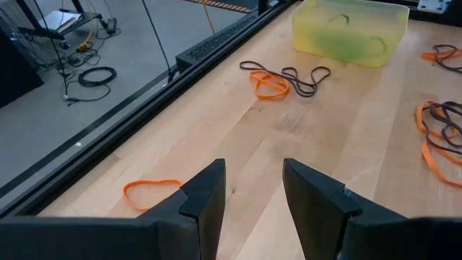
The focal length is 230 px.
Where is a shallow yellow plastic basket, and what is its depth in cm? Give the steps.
Pixel: (350, 31)
Endpoints: (292, 22), (401, 38)
Size in the image = √((401 - 292)² + (38 - 22)²) = 110 px
Physical size ≈ 17.9 cm
Distance from the camera = focal length × physical size / size in the image = 230 × 17.9 / 110 = 37.4 cm
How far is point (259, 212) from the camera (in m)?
0.248
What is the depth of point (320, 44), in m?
0.433
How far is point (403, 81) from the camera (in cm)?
38.3
